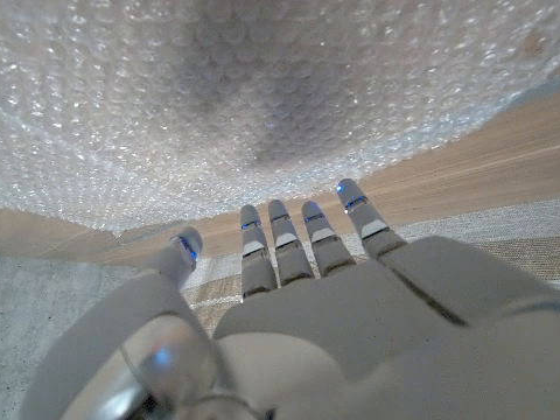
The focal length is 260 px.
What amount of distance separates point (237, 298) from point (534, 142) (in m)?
0.57

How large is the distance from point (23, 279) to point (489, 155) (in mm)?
1073

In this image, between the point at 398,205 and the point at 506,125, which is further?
the point at 398,205

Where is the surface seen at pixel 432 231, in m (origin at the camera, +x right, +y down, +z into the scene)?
(0.229, 0.031, 0.429)

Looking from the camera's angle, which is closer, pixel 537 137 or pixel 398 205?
pixel 537 137

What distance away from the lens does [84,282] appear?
791 mm

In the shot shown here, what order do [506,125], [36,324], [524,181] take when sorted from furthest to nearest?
[36,324] > [524,181] > [506,125]

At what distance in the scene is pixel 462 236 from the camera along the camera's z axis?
0.41 m

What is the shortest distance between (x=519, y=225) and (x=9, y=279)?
1149 millimetres

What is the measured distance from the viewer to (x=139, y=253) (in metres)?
0.65

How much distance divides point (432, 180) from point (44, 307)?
1.02 m

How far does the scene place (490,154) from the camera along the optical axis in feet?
0.82

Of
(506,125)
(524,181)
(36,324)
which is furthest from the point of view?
(36,324)

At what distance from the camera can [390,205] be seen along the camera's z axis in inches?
14.23

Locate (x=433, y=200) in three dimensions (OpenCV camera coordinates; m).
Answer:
(0.186, -0.011, 0.347)

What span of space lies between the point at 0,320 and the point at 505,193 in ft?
3.73

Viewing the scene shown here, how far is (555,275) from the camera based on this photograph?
348mm

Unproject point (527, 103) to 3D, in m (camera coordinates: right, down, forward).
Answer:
(0.155, -0.062, 0.187)

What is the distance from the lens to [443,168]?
0.27 m

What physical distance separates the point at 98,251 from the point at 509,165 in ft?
2.52

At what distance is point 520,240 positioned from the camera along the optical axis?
37.1 centimetres

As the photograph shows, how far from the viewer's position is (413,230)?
1.461ft
